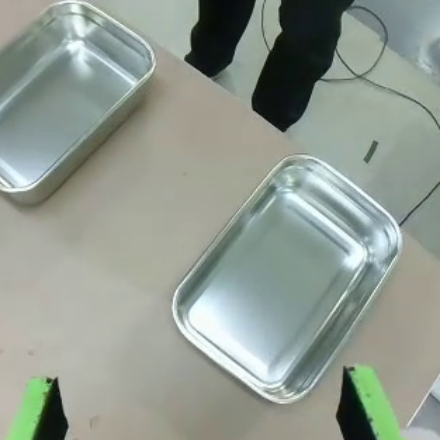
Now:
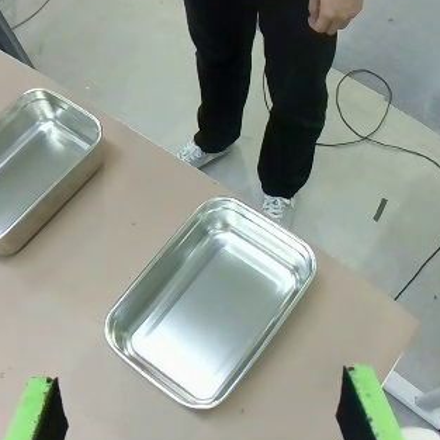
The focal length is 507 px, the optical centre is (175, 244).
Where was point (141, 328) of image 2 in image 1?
[200, 301]
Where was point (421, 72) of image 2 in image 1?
[418, 16]
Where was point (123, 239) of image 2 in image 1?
[173, 191]
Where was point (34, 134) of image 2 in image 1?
[59, 54]
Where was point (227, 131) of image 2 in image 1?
[224, 56]
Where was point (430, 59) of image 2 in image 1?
[428, 5]
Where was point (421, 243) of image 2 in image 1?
[409, 190]
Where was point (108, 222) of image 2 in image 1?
[155, 170]
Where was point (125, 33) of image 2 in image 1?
out of view
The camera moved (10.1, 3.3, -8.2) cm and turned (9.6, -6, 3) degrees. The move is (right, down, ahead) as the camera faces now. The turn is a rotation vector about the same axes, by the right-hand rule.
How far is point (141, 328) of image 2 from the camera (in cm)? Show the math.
In image 1: (200, 301)
Lens distortion: small
With the camera's turn undone = (200, 301) rotated by (-9.6, 6, -3) degrees = (261, 388)
Shift in x = 261 − 141 = 120 px
Pixels from centre = 261 − 175 = 86 px
Depth = (focal length × move right − pixels from centre × move ahead) / shift = (507 × 10.1 − 86 × (-8.2)) / 120 = (5120.7 − (-705.2)) / 120 = 5825.9 / 120 = 48.5 cm
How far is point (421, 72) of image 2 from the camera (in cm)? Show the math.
In image 1: (418, 16)
Lens distortion: too large to triangulate
Estimated depth ≈ 179.0 cm
